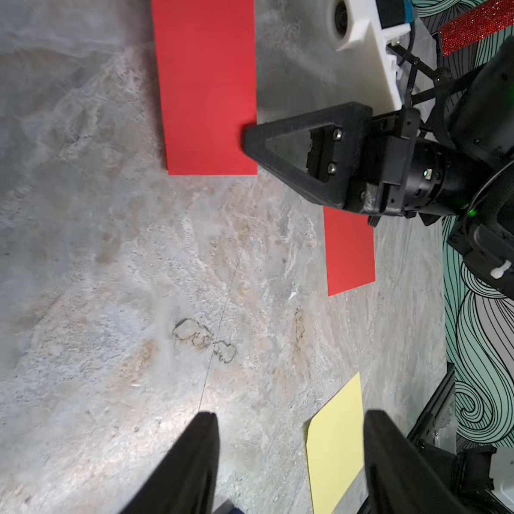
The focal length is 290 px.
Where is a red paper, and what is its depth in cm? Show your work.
Pixel: (206, 40)
Edges: (160, 88), (256, 85)
Size in pixels = sqrt((256 - 160)**2 + (88 - 85)**2) = 96 px
Actual size ~ 5.7 cm
Depth = focal length * actual size / size in pixels = 290 * 5.7 / 96 = 17.2 cm
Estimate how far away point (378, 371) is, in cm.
42.4
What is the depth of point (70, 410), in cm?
15.3
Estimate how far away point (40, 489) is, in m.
0.147
